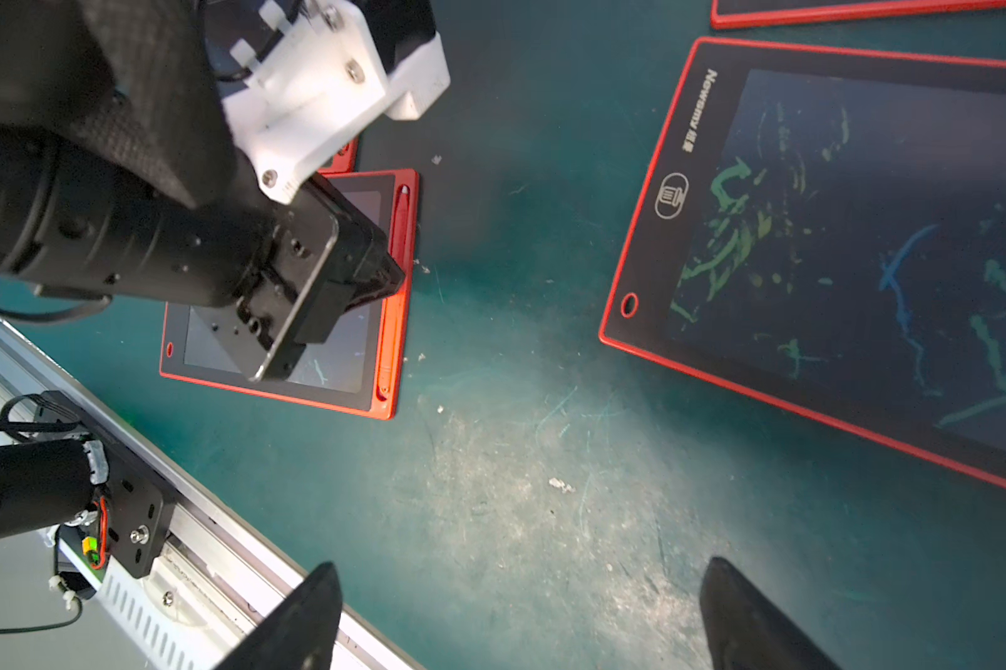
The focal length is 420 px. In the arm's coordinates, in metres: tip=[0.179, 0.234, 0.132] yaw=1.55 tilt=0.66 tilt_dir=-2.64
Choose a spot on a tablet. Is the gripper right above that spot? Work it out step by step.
Tablet: at (867, 256)
Spot straight below the gripper: (604, 485)
Offset right in the image ≈ 0.111 m
Offset up in the image ≈ 0.095 m
Image right, in the arm's axes = (cos(yaw), sin(yaw)) = (cos(1.55), sin(1.55)) = (0.021, 1.000)
Image up, in the arm's axes = (-sin(yaw), cos(yaw)) = (-1.000, 0.021)
Move = offset right * image right + offset up * image up = 0.111 * (0.021, 1.000) + 0.095 * (-1.000, 0.021) = (-0.093, 0.113) m
New position = tip + move = (0.179, 0.234) + (-0.093, 0.113) = (0.086, 0.347) m
Distance to move = sqrt((-0.093)^2 + 0.113^2) = 0.146 m
Lined up (within 0.02 m)? 0.146 >= 0.02, so no
